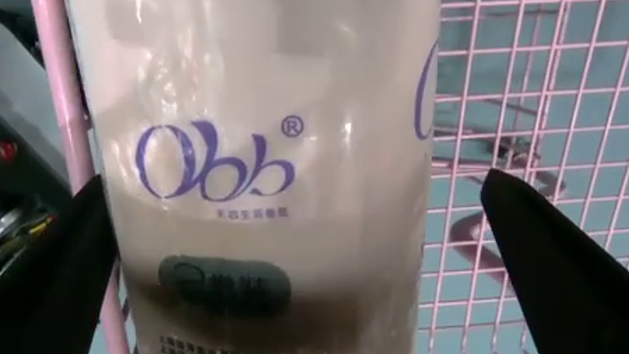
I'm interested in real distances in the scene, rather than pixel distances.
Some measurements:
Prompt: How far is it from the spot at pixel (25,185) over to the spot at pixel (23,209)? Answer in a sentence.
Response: The Euclidean distance from the spot at pixel (25,185) to the spot at pixel (23,209) measures 4.4 cm.

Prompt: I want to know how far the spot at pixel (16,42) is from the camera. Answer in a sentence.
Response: The spot at pixel (16,42) sits 54.6 cm from the camera.

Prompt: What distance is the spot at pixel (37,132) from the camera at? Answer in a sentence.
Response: The z-distance from the camera to the spot at pixel (37,132) is 58.4 cm.

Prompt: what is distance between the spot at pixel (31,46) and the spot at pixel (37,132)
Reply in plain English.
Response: Straight-line distance, the spot at pixel (31,46) to the spot at pixel (37,132): 11.0 cm.

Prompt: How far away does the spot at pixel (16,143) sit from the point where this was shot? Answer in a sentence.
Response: Measured from the camera, the spot at pixel (16,143) is 58.8 cm away.

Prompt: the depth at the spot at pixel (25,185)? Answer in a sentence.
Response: The camera depth at the spot at pixel (25,185) is 61.6 cm.

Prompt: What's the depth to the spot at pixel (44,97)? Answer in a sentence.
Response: Looking through the camera, the spot at pixel (44,97) is about 57.0 cm away.

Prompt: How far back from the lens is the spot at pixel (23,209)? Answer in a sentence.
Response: The spot at pixel (23,209) sits 63.4 cm from the camera.

